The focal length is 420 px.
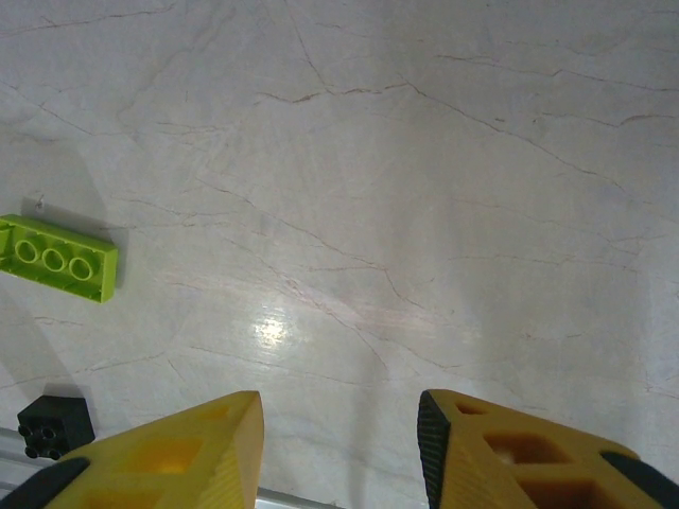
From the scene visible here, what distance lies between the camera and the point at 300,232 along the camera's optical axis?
0.209 meters

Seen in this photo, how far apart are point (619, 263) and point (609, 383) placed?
0.064m

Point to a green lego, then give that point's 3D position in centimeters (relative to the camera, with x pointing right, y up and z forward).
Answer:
[58,258], at (-15.2, -0.1, 22.8)

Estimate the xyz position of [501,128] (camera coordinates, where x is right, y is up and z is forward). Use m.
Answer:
(0.072, 0.055, 0.180)

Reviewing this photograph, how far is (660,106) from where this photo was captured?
0.553ft

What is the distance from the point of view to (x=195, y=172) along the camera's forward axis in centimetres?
20.8

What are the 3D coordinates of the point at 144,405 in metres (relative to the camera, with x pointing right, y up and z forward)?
(-0.119, -0.094, 0.259)

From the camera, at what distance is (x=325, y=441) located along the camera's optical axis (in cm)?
24.6

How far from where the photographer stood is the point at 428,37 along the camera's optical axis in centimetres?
17.4

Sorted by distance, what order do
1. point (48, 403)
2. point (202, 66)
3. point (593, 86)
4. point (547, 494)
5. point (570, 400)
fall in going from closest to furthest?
point (547, 494) → point (593, 86) → point (202, 66) → point (570, 400) → point (48, 403)

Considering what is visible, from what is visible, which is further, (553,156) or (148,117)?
(148,117)

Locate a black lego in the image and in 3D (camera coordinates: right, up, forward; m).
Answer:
(51, 422), at (-0.171, -0.101, 0.250)

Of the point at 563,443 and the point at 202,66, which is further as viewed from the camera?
the point at 202,66

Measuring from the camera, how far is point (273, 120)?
7.65 inches

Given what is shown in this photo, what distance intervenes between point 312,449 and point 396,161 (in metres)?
0.174

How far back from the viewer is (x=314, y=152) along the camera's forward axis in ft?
0.643

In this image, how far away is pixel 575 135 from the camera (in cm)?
17.7

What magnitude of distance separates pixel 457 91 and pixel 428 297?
0.097 m

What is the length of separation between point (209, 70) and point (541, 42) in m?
0.144
